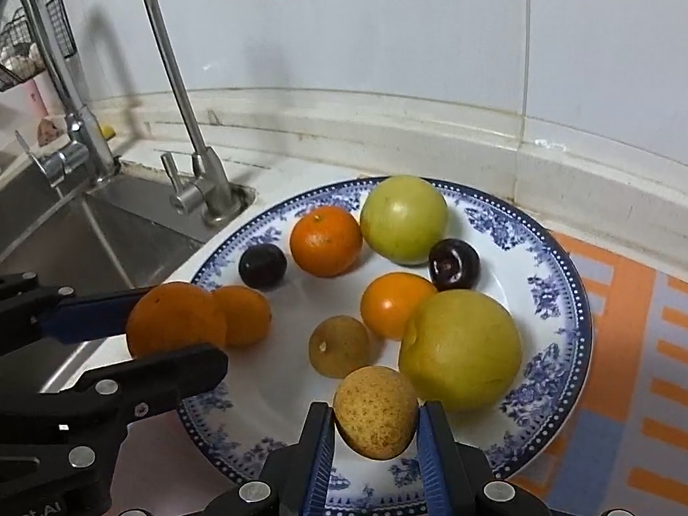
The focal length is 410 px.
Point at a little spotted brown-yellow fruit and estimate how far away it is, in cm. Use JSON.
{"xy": [376, 421], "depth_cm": 11.1}
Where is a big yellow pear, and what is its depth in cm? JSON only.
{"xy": [460, 348], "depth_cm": 14.7}
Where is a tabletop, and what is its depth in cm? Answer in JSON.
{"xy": [670, 324], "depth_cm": 18.5}
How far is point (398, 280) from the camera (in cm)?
18.8
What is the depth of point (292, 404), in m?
0.181
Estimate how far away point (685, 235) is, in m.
0.202
